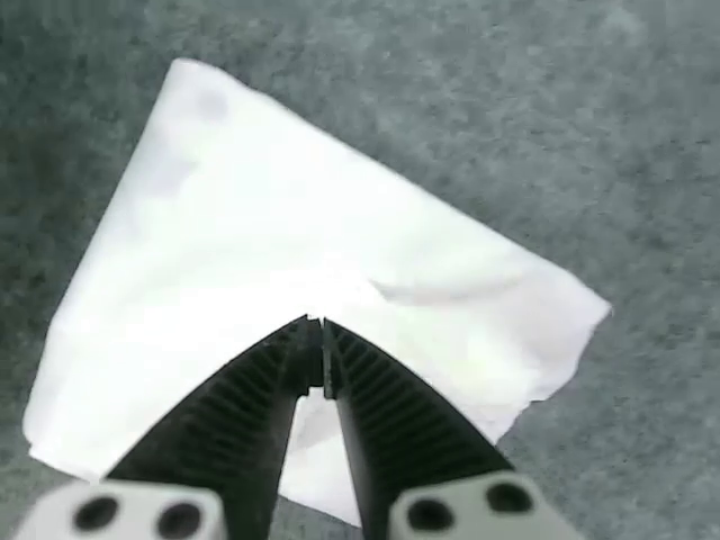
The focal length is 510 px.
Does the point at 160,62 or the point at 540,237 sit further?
the point at 540,237

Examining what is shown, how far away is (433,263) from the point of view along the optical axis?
0.196 metres

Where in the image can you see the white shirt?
(280, 248)

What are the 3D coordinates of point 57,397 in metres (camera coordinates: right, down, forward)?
(-0.110, 0.050, 0.190)

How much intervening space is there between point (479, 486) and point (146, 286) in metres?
0.147

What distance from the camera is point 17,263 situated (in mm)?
191

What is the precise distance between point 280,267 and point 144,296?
0.050 metres

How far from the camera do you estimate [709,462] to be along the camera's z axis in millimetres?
239

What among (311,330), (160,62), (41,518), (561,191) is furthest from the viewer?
(561,191)

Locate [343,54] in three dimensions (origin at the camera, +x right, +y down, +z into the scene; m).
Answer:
(-0.004, -0.075, 0.185)

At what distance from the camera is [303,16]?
0.181 metres

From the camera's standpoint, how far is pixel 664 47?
19.4 cm

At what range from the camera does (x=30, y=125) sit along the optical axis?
7.13 inches

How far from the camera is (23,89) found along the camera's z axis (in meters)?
0.178

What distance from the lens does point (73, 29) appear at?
17.5 centimetres

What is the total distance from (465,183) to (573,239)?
0.051 m

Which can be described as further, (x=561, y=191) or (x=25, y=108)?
(x=561, y=191)

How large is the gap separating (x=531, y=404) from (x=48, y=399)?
194 millimetres
